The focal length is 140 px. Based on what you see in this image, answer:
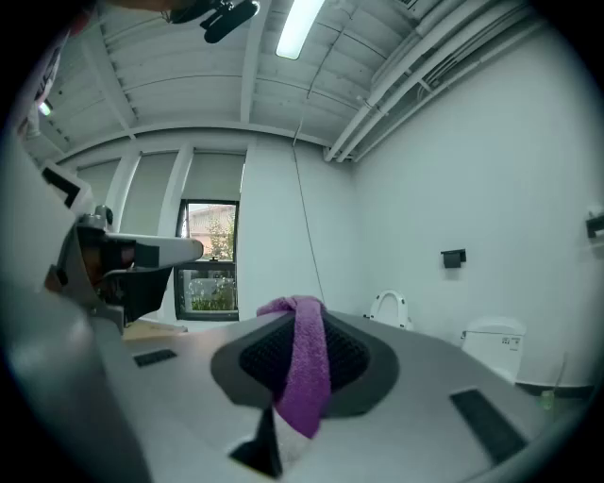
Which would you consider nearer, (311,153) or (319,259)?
(319,259)

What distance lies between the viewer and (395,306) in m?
1.011

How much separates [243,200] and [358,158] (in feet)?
5.544

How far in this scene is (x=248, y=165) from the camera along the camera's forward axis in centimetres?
152.3

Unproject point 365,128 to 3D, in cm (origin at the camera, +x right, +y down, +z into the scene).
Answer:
(68.5, -129.5, 134.1)

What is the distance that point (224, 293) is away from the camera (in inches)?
61.44

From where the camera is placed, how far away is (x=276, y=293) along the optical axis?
54.19 inches

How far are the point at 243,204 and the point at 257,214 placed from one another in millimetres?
191

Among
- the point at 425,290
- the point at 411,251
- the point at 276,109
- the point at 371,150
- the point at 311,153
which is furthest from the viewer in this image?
the point at 311,153

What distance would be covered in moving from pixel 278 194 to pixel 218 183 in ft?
2.650

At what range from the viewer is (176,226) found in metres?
1.348

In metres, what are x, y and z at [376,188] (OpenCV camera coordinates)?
(0.878, -0.659, 1.648)

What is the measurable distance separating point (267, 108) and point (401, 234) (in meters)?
2.147

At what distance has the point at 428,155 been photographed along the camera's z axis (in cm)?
96.9

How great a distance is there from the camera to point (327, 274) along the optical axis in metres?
1.619

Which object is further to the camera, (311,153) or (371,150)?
(311,153)

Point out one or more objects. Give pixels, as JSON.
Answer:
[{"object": "purple cloth", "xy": [307, 363]}]

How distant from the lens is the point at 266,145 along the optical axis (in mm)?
1668
